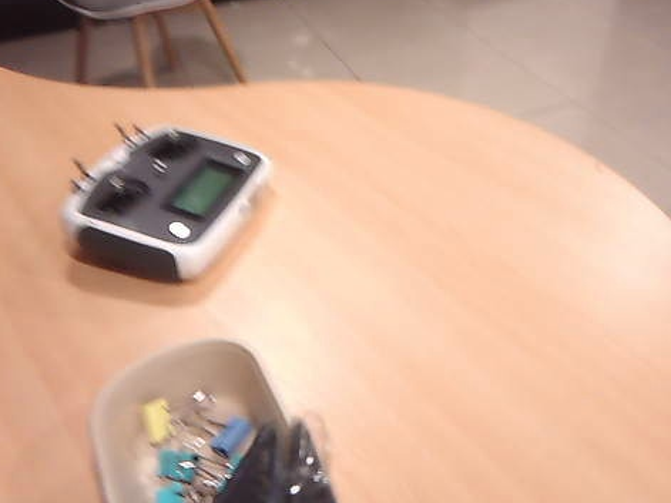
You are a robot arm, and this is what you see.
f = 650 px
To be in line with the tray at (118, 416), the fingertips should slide 14cm to the left.
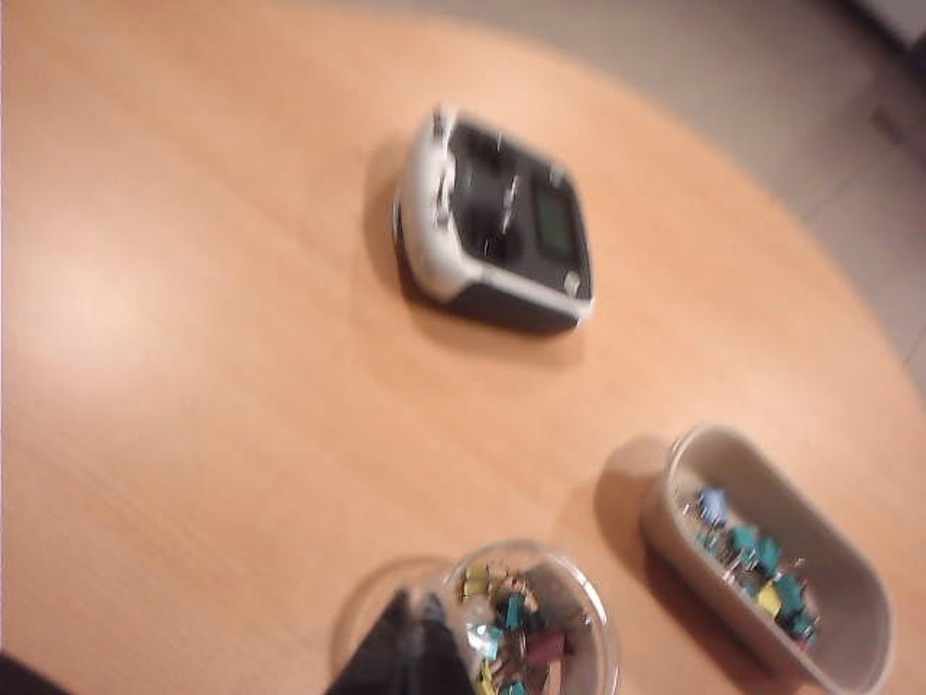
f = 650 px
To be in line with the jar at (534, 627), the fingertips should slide 4cm to the right.
